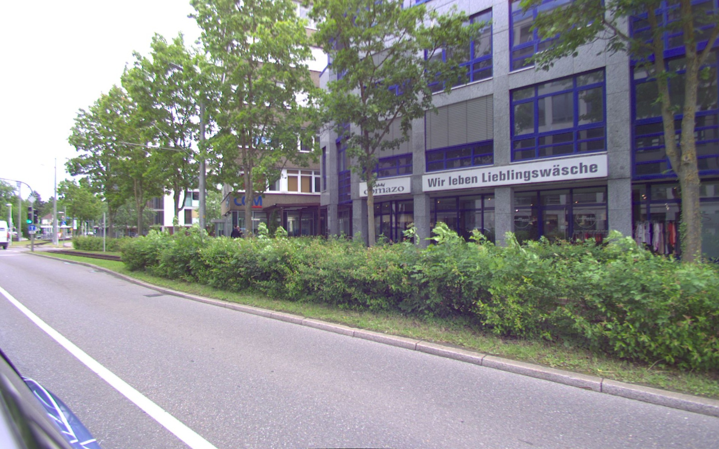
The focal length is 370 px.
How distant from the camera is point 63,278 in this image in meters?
13.6

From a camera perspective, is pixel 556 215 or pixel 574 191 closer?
pixel 574 191

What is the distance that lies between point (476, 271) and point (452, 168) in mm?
11579

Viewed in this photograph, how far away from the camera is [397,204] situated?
69.1 ft

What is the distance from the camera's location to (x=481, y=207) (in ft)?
58.3

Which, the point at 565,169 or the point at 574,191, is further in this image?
the point at 574,191

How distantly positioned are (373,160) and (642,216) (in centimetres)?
1023

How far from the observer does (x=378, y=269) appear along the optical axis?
634 cm

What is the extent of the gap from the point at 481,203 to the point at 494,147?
3593 millimetres

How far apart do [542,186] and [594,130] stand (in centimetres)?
296

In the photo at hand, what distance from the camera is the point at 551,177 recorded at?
1326 centimetres

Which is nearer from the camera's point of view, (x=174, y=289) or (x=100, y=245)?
(x=174, y=289)

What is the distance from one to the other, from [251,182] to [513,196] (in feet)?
39.3

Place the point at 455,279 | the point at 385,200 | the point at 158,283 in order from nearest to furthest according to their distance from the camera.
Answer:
1. the point at 455,279
2. the point at 158,283
3. the point at 385,200

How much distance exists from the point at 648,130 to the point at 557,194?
176 inches

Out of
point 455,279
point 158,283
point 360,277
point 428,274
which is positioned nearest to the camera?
point 455,279

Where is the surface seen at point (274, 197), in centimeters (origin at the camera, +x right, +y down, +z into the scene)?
(-616, -196, 2903)

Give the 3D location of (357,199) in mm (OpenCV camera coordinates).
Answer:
(168, -1205, 19381)

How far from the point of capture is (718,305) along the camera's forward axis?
358 cm

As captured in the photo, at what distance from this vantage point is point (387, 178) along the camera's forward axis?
18288 mm

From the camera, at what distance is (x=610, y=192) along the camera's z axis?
47.6ft

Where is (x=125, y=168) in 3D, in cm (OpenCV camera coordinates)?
(-1737, -401, 2842)

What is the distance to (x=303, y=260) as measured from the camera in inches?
299
